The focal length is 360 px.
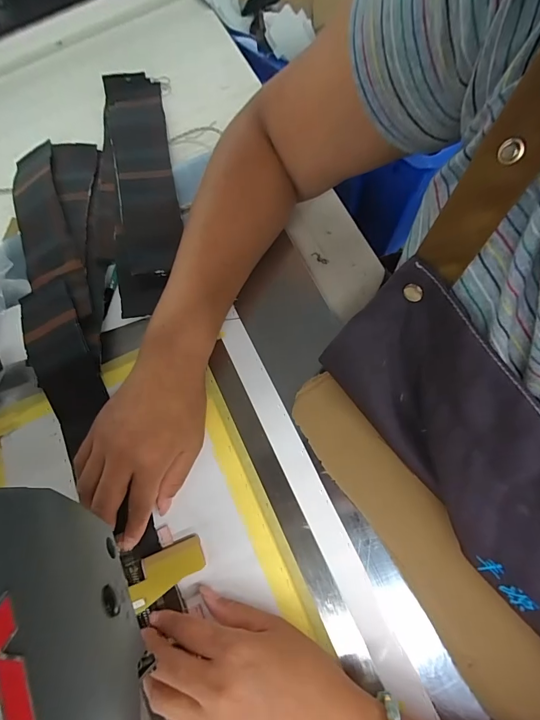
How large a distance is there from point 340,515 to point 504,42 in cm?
29.2

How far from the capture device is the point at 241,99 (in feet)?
1.556

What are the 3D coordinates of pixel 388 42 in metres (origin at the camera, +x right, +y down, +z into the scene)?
(0.063, -0.176, 0.231)

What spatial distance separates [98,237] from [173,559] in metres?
0.311

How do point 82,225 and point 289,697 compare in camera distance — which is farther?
point 82,225

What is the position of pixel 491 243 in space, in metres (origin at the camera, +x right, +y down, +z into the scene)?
(0.117, -0.060, 0.216)

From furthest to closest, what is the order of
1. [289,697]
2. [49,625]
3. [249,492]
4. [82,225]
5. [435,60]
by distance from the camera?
[82,225]
[249,492]
[435,60]
[289,697]
[49,625]

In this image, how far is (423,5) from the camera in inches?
8.42

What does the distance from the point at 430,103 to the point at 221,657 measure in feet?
1.172

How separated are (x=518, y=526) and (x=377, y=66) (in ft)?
0.933

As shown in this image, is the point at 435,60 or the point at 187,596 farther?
the point at 187,596

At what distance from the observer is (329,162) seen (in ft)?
1.035

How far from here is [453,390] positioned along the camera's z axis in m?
0.232

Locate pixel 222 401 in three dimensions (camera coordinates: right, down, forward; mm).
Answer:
(-45, 40, 316)

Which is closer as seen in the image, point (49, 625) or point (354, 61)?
point (49, 625)

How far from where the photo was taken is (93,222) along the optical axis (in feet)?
1.222

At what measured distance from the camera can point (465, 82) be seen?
22.5 cm

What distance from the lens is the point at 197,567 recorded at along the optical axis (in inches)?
10.47

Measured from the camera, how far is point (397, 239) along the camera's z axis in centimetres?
59.1

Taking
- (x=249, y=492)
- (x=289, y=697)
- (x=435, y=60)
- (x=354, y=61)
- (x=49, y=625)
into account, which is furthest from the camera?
(x=249, y=492)

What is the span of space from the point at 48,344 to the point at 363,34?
1.058 feet

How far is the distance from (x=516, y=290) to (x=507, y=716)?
27.9 centimetres

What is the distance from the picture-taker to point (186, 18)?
1.742ft
